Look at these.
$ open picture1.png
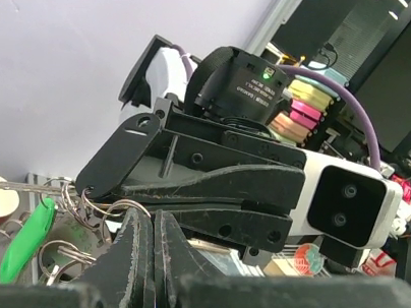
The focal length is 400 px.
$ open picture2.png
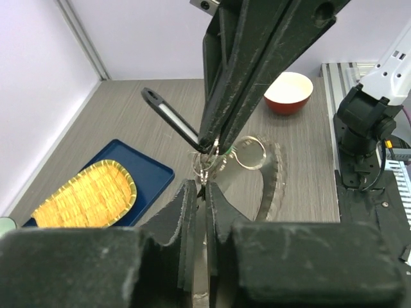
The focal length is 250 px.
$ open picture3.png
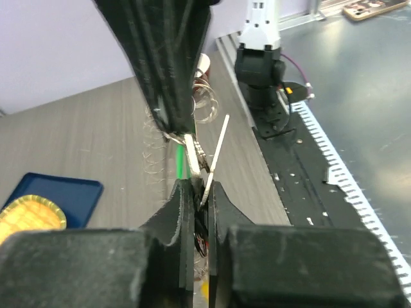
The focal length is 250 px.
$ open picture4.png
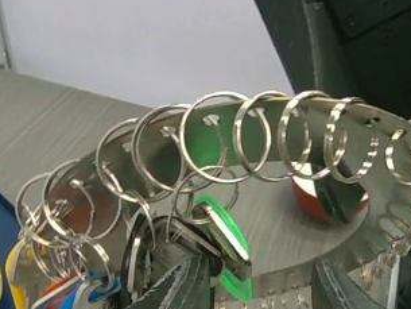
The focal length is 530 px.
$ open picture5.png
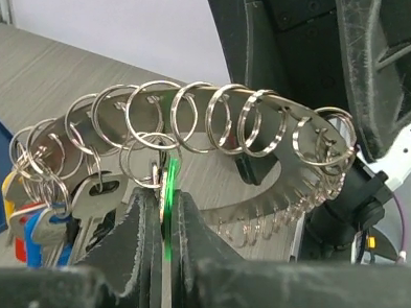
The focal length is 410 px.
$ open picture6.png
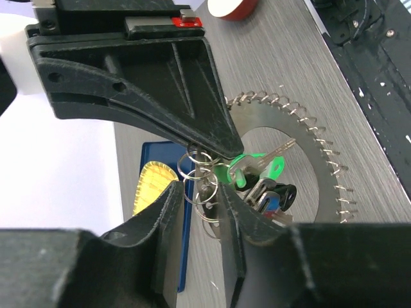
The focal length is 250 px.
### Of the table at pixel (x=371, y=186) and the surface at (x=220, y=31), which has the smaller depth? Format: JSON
{"value": "table at pixel (x=371, y=186)"}

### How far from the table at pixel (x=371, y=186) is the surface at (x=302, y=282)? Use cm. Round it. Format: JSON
{"value_cm": 39}

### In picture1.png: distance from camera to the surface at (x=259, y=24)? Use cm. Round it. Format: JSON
{"value_cm": 83}

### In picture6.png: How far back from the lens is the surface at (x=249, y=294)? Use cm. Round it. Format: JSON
{"value_cm": 7}

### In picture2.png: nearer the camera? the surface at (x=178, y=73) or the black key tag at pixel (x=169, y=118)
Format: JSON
{"value": "black key tag at pixel (x=169, y=118)"}

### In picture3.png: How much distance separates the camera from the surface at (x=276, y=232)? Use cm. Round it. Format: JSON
{"value_cm": 3}

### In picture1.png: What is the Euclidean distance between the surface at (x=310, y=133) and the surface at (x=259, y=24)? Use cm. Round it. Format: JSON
{"value_cm": 428}

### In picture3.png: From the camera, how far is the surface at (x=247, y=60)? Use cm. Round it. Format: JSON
{"value_cm": 45}

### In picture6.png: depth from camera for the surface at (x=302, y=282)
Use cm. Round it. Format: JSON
{"value_cm": 3}

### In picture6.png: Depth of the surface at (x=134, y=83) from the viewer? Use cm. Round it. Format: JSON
{"value_cm": 15}

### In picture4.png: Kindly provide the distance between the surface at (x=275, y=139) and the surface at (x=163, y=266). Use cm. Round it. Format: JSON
{"value_cm": 5}

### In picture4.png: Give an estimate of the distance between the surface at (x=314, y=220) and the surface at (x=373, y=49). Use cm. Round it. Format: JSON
{"value_cm": 51}

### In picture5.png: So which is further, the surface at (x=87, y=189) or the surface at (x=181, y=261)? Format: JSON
{"value": "surface at (x=87, y=189)"}

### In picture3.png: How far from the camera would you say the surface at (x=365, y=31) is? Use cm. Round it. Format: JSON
{"value_cm": 63}

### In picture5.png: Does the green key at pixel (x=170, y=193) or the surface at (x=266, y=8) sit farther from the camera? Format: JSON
{"value": "surface at (x=266, y=8)"}

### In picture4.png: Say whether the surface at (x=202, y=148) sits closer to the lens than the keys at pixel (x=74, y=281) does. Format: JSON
{"value": true}

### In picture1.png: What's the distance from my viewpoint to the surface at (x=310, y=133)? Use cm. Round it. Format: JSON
{"value_cm": 496}

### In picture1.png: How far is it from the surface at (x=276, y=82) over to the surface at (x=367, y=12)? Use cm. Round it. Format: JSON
{"value_cm": 524}

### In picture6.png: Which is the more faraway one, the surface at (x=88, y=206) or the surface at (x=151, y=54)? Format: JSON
{"value": "surface at (x=88, y=206)"}

